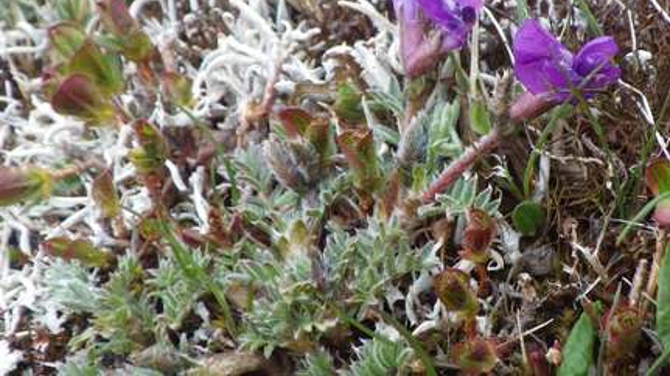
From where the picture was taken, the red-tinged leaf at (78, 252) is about 20.4 cm away.
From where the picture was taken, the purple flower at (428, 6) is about 18.7 cm away.
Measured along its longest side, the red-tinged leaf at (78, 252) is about 1.0 cm.
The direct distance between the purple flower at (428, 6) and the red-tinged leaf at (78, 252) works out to 6.4 cm.
